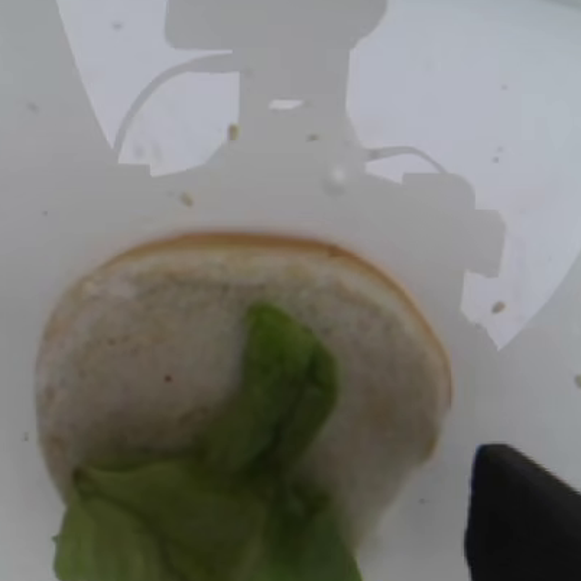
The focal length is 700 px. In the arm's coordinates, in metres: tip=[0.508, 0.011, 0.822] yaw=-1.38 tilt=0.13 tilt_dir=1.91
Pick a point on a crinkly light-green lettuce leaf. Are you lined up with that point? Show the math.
Crinkly light-green lettuce leaf: pixel (230, 549)
Spot straight below the gripper: (237, 426)
Gap right in the picture ≈ 0.000 m
Gap up in the picture ≈ -0.021 m
Picture right, in the arm's axes = (cos(yaw), sin(yaw)) = (cos(-1.38), sin(-1.38)) = (0.190, -0.982)
Picture up, in the arm's axes = (-sin(yaw), cos(yaw)) = (0.982, 0.190)
Move = gap right × picture right + gap up × picture up = 0.000 × (0.190, -0.982) + (-0.021) × (0.982, 0.190) = (-0.021, -0.004) m
Target = tip + move = (0.508, 0.011) + (-0.021, -0.004) = (0.487, 0.007) m
Distance to move = √((-0.021)² + (-0.004)²) = 0.021 m
Lined up (within 0.02 m)? 0.021 ≥ 0.02, so no
